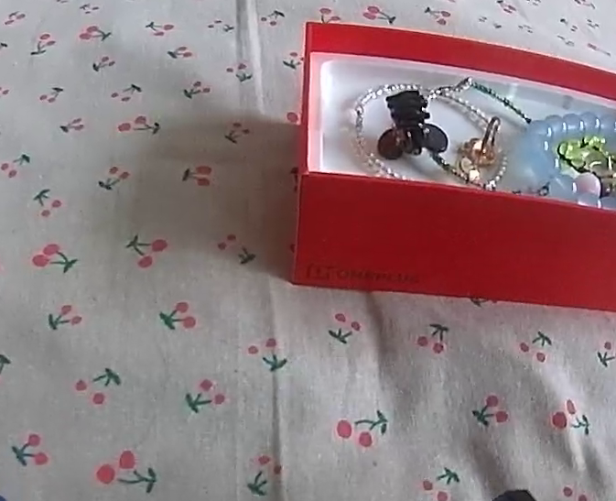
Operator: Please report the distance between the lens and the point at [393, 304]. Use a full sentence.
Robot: The estimated depth of the point at [393, 304] from the camera is 20.4 centimetres.
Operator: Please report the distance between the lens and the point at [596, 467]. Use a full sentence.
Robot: The estimated depth of the point at [596, 467] from the camera is 17.1 centimetres.
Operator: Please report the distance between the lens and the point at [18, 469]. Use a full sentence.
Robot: The estimated depth of the point at [18, 469] from the camera is 15.0 centimetres.
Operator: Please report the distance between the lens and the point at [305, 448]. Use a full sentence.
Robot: The estimated depth of the point at [305, 448] from the camera is 16.7 centimetres.
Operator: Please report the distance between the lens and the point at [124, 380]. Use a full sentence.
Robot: The estimated depth of the point at [124, 380] from the camera is 17.1 centimetres.
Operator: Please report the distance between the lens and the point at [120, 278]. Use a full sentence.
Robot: The estimated depth of the point at [120, 278] from the camera is 19.2 centimetres.
